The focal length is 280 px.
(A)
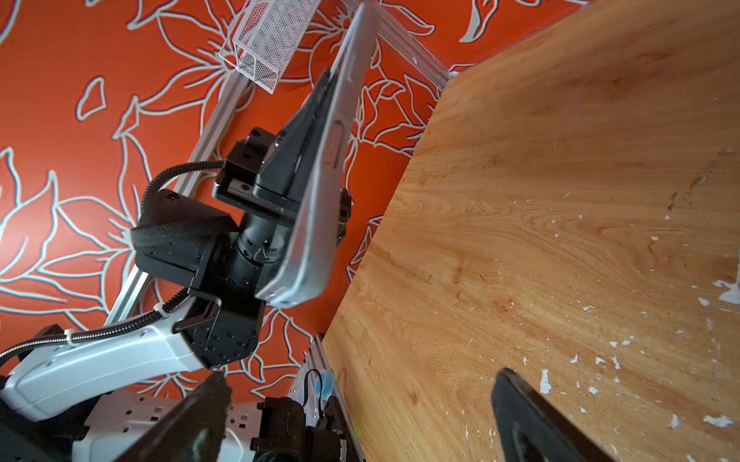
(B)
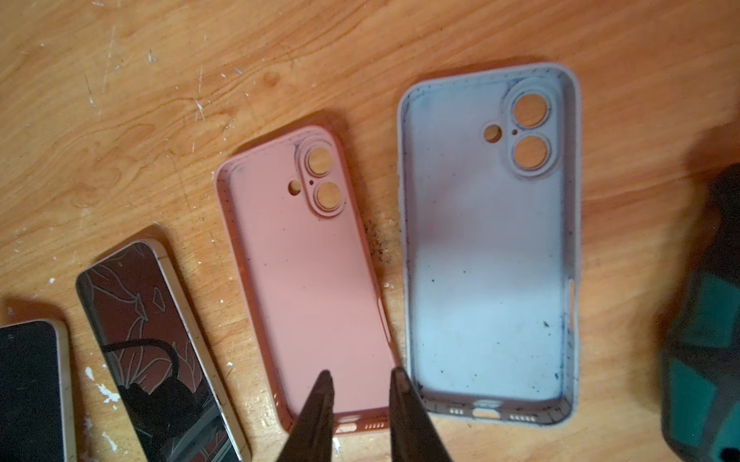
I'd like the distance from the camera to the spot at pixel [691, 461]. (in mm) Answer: 110 millimetres or so.
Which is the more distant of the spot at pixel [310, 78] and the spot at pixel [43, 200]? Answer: I'd go with the spot at pixel [43, 200].
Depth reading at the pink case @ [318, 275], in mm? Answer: The camera is 151 millimetres from the pink case @ [318, 275].
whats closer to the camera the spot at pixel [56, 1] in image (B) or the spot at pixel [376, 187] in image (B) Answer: It looks like the spot at pixel [376, 187] in image (B) is nearer.
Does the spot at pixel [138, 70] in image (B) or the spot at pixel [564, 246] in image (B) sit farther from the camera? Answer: The spot at pixel [138, 70] in image (B), I'd say.
